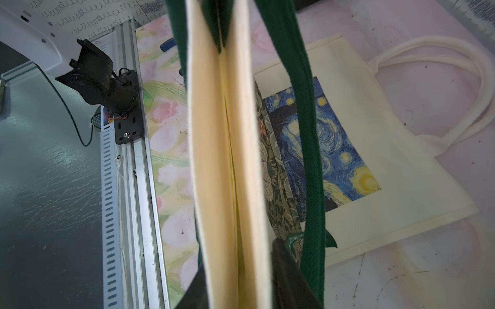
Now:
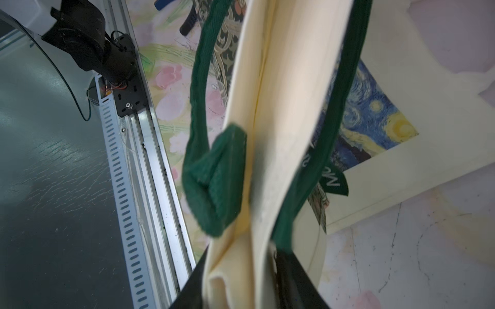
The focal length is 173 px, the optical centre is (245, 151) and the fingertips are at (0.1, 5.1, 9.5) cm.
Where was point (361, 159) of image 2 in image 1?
[329, 207]
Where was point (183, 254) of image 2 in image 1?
[157, 284]
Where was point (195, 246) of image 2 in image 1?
[169, 277]
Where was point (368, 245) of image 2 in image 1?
[331, 294]
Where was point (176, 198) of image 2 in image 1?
[158, 227]
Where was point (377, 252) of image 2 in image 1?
[339, 302]
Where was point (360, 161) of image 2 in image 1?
[328, 209]
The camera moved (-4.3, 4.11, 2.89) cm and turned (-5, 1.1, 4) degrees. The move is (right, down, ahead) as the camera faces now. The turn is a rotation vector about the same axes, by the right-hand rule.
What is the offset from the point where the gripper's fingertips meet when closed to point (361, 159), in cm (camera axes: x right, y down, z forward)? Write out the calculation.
Same point in image 1: (329, 207)
Lens distortion: small
With the camera's turn undone = (329, 207) rotated by (5, -1.1, -4) degrees = (326, 185)
Shift in x = 326 - 361 = -35 px
Pixels from centre = 326 - 245 = 81 px
Depth = (focal length × move right - pixels from centre × move ahead) / shift = (173 × (-4.3) - 81 × 2.89) / (-35) = (-743.9 - 234.09) / (-35) = -977.99 / (-35) = 27.9 cm
Right of the camera = (x - centre x) × depth / focal length = (361 - 245) × 27.9 / 173 = 18.7 cm
Down from the camera = (y - centre y) × depth / focal length = (159 - 151) × 27.9 / 173 = 1.3 cm
From the fingertips = (right, down, depth) - fingertips = (18.7, 1.3, 27.9) - (0.1, 5.1, 9.5) = (18.6, -3.8, 18.4) cm
Between the fingers? no
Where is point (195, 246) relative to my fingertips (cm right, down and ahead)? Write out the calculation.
Same point in image 1: (169, 277)
Lens distortion: small, but non-square pixels can throw off triangulation
Estimated depth ≈ 30.5 cm
Right of the camera ≈ -8.7 cm
Down from the camera ≈ 15.6 cm
From the fingertips = (right, down, depth) - fingertips = (-8.7, 15.6, 30.5) - (0.1, 5.1, 9.5) = (-8.8, 10.5, 21.0) cm
Between the fingers? no
